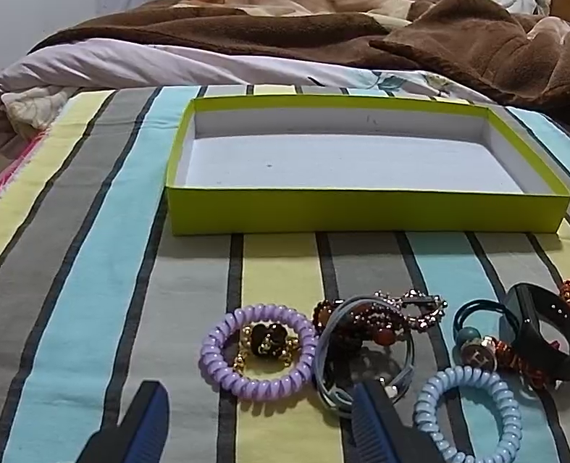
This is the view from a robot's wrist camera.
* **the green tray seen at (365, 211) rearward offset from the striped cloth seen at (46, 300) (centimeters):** 5
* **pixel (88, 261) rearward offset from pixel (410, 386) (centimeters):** 6
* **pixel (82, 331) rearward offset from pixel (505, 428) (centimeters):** 4
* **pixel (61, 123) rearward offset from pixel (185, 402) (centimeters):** 22
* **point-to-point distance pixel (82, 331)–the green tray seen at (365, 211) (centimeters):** 18
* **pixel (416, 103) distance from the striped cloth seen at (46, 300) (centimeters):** 34
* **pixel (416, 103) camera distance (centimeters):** 39
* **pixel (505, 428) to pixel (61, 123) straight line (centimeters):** 45
